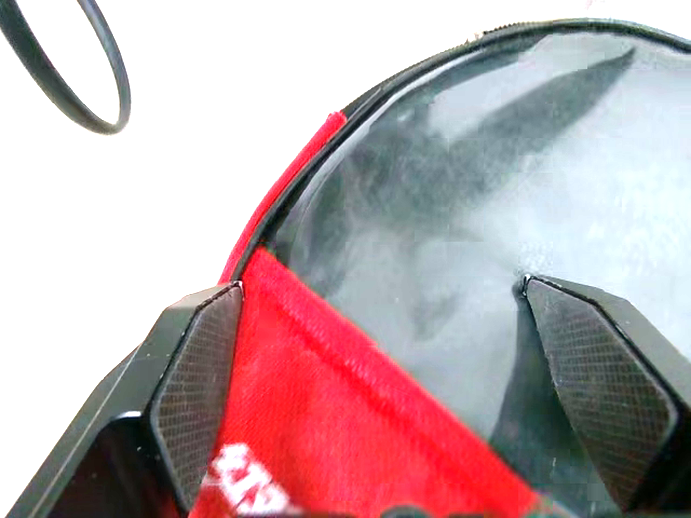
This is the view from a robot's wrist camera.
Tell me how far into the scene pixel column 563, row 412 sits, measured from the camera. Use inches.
Roughly 3.7 inches.
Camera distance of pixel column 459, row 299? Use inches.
It's 4.1 inches away.
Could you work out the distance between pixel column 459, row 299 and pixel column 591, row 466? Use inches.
1.8 inches
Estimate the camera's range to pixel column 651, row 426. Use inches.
Roughly 2.4 inches from the viewpoint.
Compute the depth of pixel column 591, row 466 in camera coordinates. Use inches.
About 3.6 inches.
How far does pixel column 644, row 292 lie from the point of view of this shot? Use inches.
4.2 inches.
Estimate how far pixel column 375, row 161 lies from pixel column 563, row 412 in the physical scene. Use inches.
roughly 3.0 inches
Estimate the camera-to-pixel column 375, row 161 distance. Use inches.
Close to 4.4 inches.
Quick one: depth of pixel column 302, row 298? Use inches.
3.9 inches from the camera.
